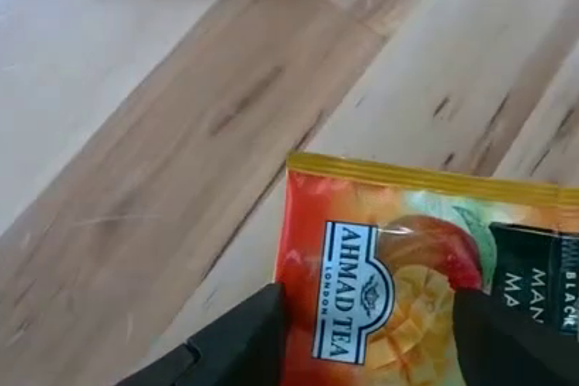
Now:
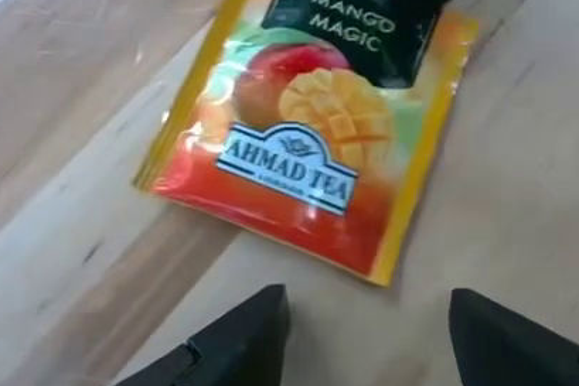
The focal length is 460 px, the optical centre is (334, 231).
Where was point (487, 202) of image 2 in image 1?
out of view
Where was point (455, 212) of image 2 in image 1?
out of view
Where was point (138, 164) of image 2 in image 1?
out of view
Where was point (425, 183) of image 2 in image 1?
out of view
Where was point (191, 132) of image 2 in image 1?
hidden
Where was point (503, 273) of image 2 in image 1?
out of view
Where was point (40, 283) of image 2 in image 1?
out of view
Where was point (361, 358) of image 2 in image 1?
out of view
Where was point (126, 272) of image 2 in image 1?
out of view
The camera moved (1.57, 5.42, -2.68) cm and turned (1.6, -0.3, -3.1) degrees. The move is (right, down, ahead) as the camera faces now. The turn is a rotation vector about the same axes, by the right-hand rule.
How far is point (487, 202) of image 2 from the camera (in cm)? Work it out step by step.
Same point in image 1: out of view, so can't triangulate
Depth ≈ 11.8 cm
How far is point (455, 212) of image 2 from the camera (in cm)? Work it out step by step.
Same point in image 1: out of view, so can't triangulate
Depth ≈ 11.7 cm
